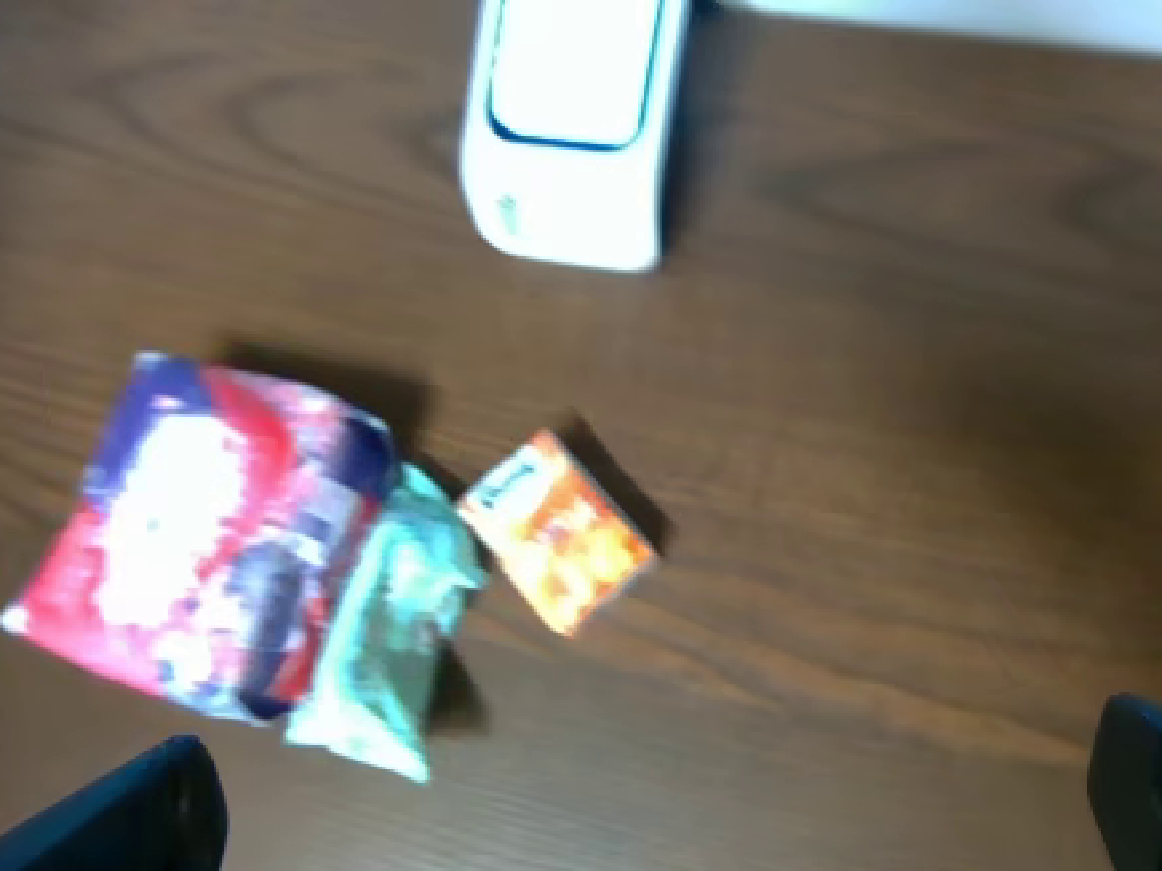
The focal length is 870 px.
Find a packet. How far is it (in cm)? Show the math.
Position in the image: (185, 589)
Endpoints: (139, 691), (267, 377)
Size in pixels = √((267 − 139)² + (691 − 377)²) = 339 px
Actual size ≈ 13.7 cm
Depth = focal length × actual size / size in pixels = 870 × 13.7 / 339 = 35.2 cm
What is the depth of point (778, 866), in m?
0.343
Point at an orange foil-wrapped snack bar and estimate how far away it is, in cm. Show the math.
Position in the image: (570, 549)
Endpoints: (497, 468), (609, 597)
Size in pixels = √((609 − 497)² + (597 − 468)²) = 171 px
Actual size ≈ 7.4 cm
Depth = focal length × actual size / size in pixels = 870 × 7.4 / 171 = 37.6 cm
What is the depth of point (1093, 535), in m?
0.365
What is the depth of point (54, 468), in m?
0.430
